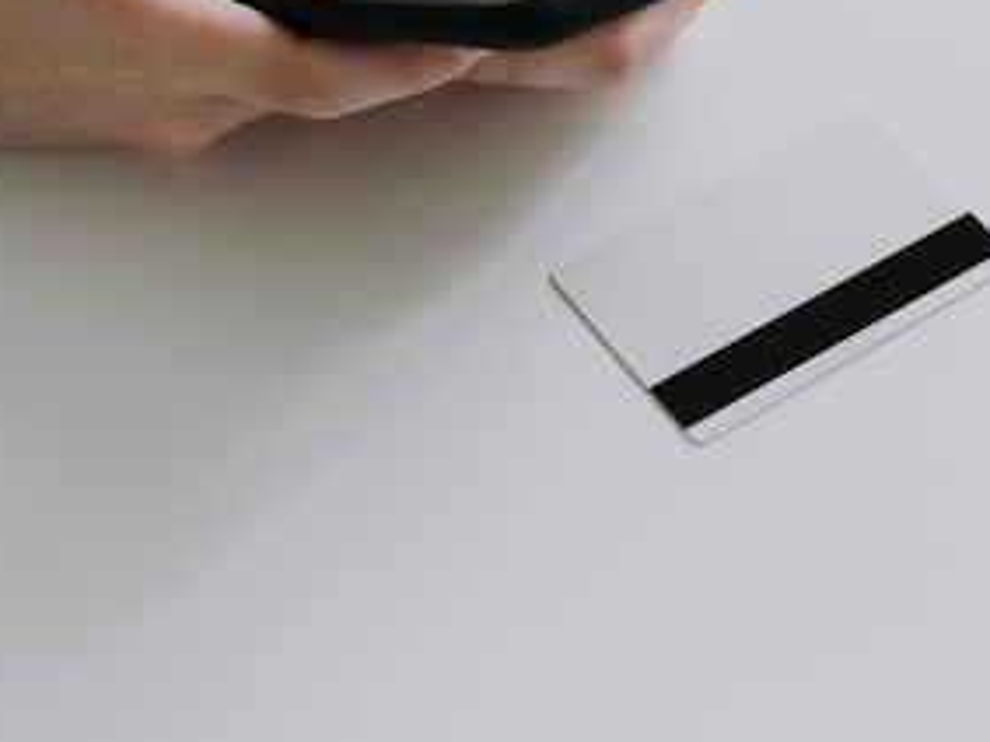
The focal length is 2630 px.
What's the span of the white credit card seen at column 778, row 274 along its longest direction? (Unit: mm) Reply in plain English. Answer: Probably 86 mm.
